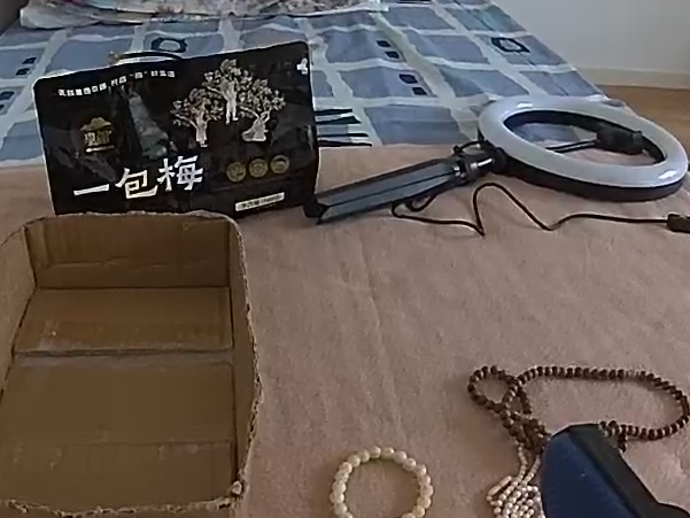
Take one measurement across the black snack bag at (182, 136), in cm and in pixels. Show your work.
True size ≈ 23.7 cm
Opposite edges: (41, 148), (315, 125)
Size in pixels = √((315 − 41)² + (148 − 125)²) = 275 px
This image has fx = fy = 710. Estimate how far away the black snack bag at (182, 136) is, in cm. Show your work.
Distance = focal length × true size / size in pixels = 710 × 23.7 / 275 = 61.2 cm
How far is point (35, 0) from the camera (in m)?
1.214
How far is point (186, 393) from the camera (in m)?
0.441
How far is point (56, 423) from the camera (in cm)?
41.7
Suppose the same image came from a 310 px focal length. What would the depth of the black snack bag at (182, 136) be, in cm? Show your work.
Distance = focal length × true size / size in pixels = 310 × 23.7 / 275 = 26.7 cm
